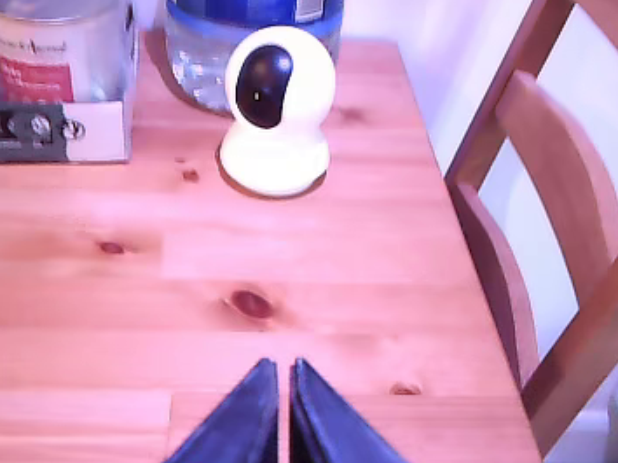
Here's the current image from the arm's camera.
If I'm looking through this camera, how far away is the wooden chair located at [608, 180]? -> ~61 cm.
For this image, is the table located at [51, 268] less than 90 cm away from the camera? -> Yes.
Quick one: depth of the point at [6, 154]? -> ~59 cm.
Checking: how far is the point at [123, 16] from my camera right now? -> ~58 cm.
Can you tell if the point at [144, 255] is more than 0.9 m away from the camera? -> No.
